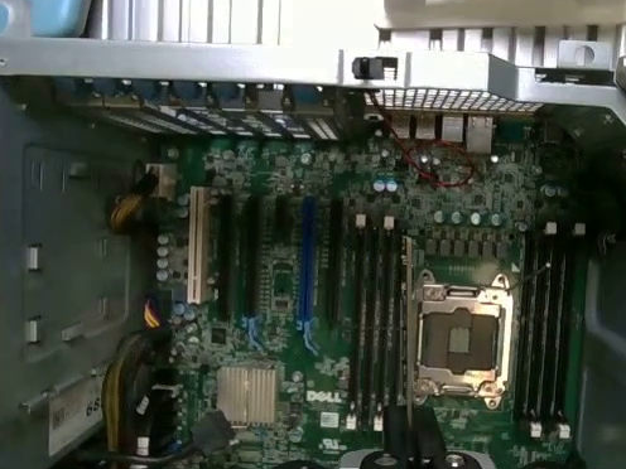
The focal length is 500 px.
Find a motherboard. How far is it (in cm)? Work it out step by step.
Pixel: (341, 280)
Edge pixels: (171, 321), (583, 293)
Size in pixels = √((583 − 171)² + (321 − 293)²) = 413 px
Actual size ≈ 30.8 cm
Distance from the camera = focal length × actual size / size in pixels = 500 × 30.8 / 413 = 37.3 cm
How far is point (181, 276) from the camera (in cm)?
37.7
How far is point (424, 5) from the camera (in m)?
0.363
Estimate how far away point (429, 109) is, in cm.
33.0
